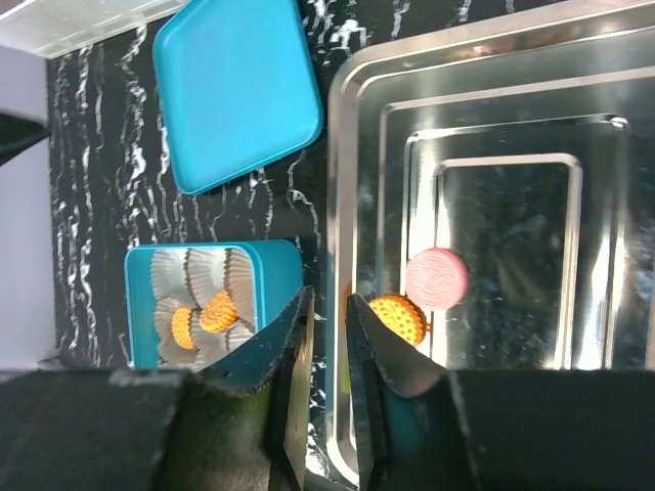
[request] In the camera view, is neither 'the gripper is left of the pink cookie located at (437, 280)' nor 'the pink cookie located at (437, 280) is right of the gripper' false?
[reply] Yes.
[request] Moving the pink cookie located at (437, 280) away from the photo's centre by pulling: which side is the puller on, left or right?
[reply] Right.
